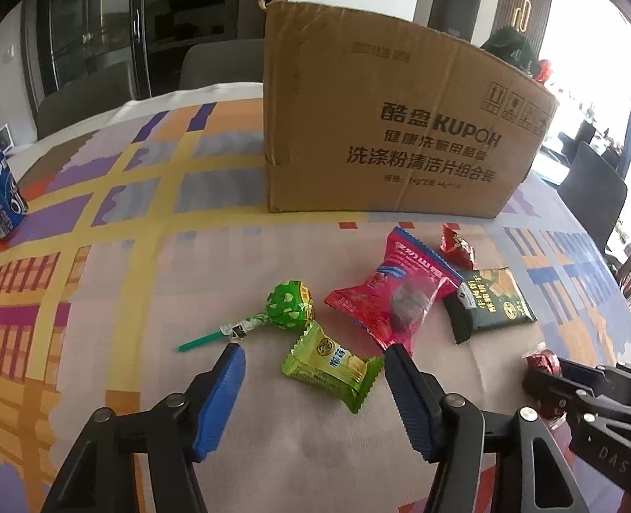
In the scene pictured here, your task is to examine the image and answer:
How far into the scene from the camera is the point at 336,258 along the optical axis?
6.99 inches

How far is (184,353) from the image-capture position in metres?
0.124

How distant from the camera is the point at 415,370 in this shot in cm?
8.6

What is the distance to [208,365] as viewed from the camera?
122 mm

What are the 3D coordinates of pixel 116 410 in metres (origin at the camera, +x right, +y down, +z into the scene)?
(-0.106, 0.078, 0.095)

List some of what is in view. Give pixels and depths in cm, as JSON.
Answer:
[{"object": "light green candy packet", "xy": [331, 371], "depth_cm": 11.4}, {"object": "pink snack packet", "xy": [388, 301], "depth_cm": 13.7}, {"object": "small red candy", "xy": [456, 244], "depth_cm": 17.7}, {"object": "dark green cracker packet", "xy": [493, 301], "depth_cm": 15.4}, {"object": "tall cardboard box", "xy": [384, 134], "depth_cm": 15.6}, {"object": "green lollipop", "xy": [289, 305], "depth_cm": 12.7}]

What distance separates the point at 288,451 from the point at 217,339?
0.069 m

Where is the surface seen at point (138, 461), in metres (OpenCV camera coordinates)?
(-0.087, 0.097, 0.081)

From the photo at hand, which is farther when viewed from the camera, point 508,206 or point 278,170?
point 508,206

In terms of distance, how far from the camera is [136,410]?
0.099 metres

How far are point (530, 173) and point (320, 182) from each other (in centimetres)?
45.7

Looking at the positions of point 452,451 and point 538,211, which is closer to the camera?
point 452,451

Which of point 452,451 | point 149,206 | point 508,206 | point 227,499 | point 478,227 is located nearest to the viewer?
point 452,451

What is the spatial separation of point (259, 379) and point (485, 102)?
220 mm

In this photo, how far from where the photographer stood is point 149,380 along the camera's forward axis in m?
0.111

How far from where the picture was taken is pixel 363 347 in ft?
0.450

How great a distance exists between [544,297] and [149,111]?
2.099 ft

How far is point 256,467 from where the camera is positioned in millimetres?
92
